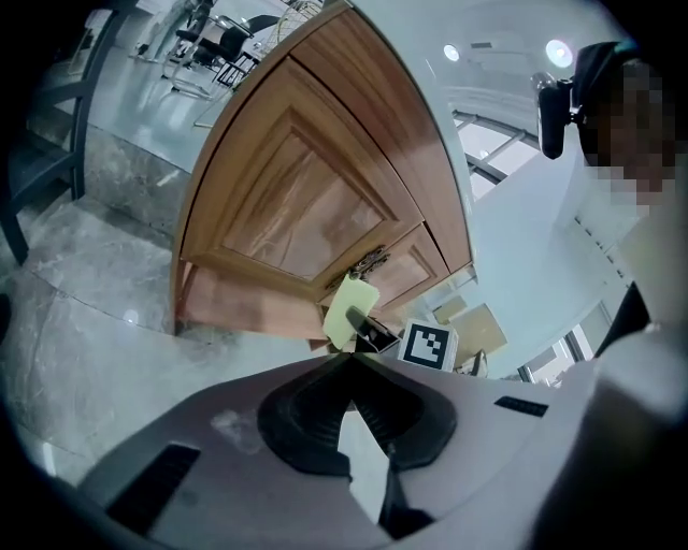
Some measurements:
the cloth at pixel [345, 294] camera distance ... 31.5 cm
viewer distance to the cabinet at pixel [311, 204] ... 19.4 cm
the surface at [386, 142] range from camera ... 14.5 cm
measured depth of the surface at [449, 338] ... 18.1 cm
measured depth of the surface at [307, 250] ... 25.3 cm
